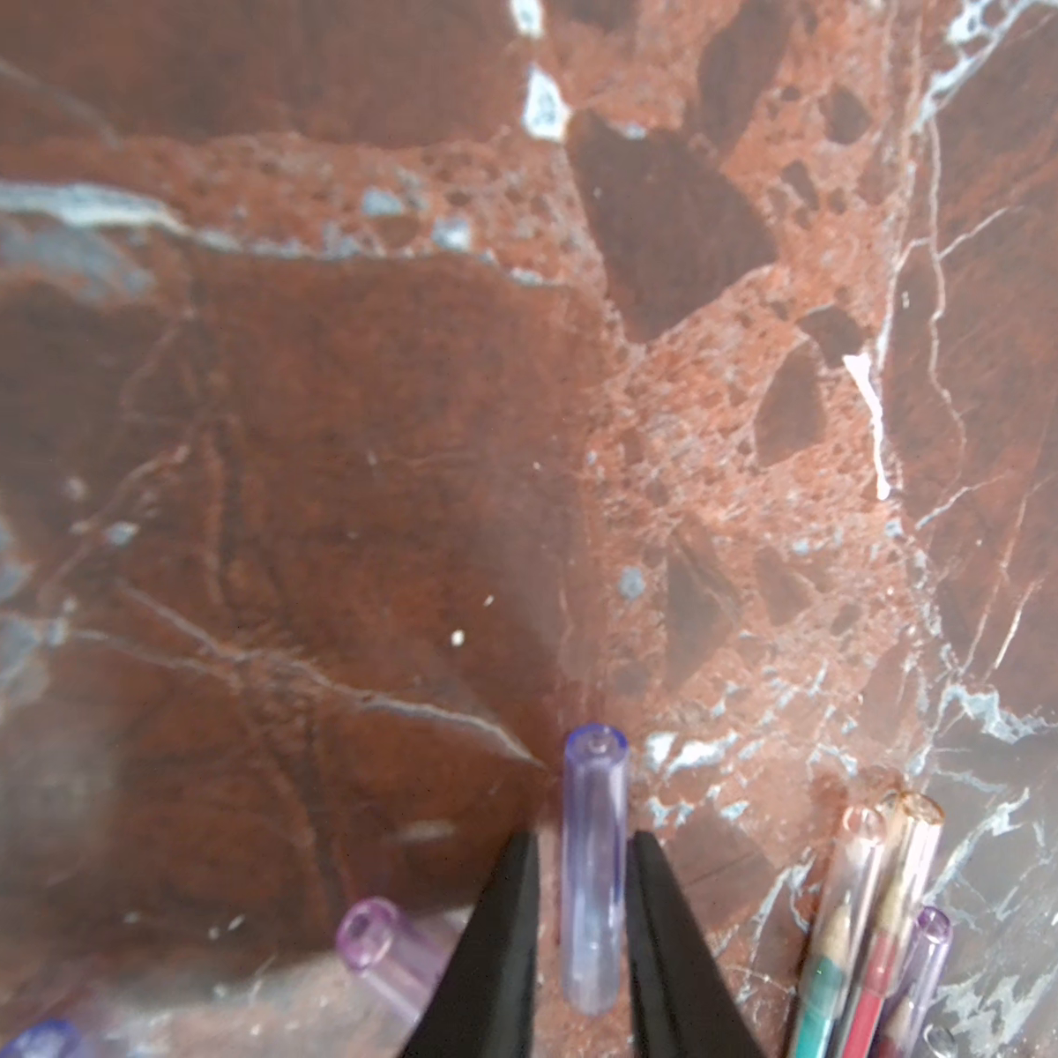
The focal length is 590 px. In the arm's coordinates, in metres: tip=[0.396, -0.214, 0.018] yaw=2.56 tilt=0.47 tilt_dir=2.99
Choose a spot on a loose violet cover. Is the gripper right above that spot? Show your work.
Loose violet cover: pixel (595, 786)
Spot straight below the gripper: (578, 859)
Error right in the picture ≈ 0.003 m
Error up in the picture ≈ 0.013 m
Picture right, in the arm's axes = (cos(yaw), sin(yaw)) = (cos(2.56), sin(2.56)) = (-0.836, 0.549)
Picture up, in the arm's axes = (-sin(yaw), cos(yaw)) = (-0.549, -0.836)
Move = error right · picture right + error up · picture up = 0.003 · (-0.836, 0.549) + 0.013 · (-0.549, -0.836) = (-0.010, -0.009) m
New position = tip + move = (0.396, -0.214) + (-0.010, -0.009) = (0.386, -0.223) m
Length of the move = √((-0.010)² + (-0.009)²) = 0.013 m
Lined up (within 0.02 m)? 0.013 < 0.02, so yes
